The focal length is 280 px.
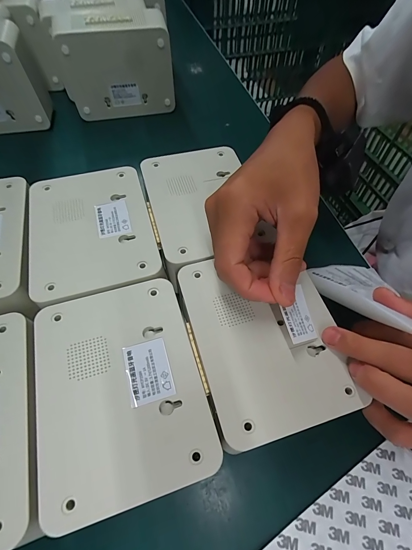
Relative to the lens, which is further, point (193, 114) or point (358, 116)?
point (193, 114)

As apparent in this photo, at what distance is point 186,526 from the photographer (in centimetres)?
18.3

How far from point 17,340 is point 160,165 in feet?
0.68

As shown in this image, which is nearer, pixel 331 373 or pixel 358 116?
pixel 331 373

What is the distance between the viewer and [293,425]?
170 millimetres

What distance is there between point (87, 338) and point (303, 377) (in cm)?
15.3

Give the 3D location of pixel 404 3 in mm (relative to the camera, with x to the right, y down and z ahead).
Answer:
(166, -226, 244)

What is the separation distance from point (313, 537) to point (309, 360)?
11.6 centimetres

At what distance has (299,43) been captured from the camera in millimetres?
760

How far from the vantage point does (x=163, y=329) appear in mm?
207

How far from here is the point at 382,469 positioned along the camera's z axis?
19.7 centimetres

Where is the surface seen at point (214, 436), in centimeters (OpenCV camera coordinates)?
(0.6, 10.0, 16.9)

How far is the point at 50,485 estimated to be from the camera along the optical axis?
0.15 m

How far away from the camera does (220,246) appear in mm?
187

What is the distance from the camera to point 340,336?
0.617 feet

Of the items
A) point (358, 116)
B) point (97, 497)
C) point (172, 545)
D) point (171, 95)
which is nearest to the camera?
point (97, 497)

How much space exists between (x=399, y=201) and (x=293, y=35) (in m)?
0.67

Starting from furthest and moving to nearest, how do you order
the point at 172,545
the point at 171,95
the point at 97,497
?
the point at 171,95 → the point at 172,545 → the point at 97,497

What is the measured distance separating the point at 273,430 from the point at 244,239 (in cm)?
12.1

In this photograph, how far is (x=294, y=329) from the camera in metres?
0.19

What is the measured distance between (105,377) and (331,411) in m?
0.15

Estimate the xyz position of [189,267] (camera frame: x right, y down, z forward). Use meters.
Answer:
(-0.013, -0.005, 0.235)
